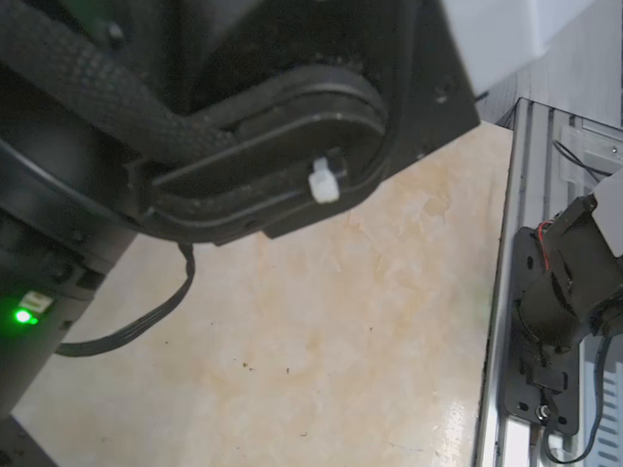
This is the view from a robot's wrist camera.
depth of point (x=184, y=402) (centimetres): 31.2
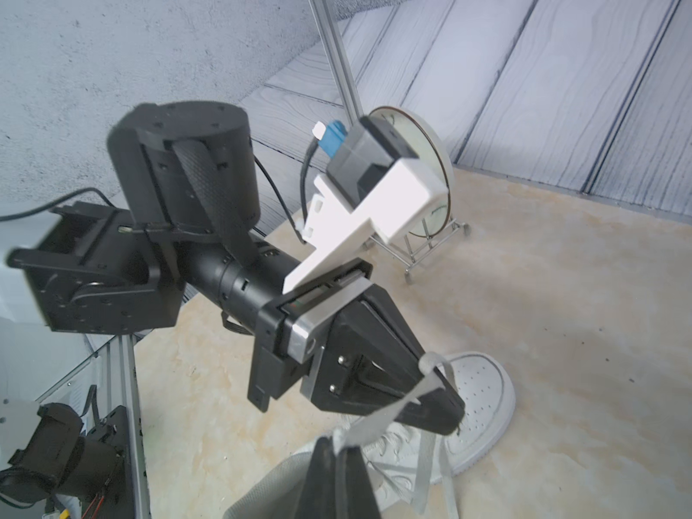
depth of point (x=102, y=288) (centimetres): 16.3
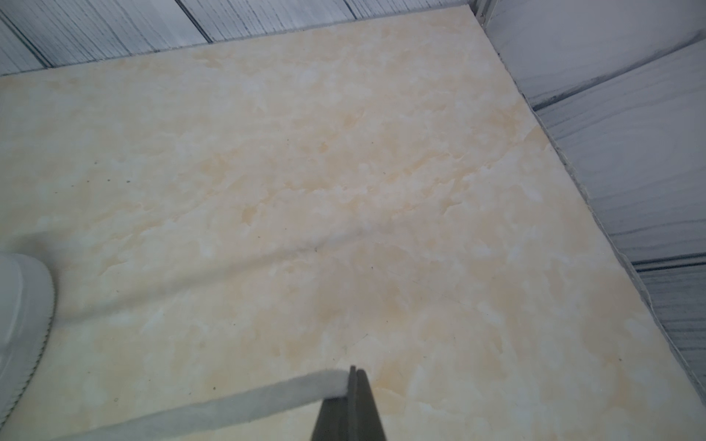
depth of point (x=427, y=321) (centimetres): 21.8
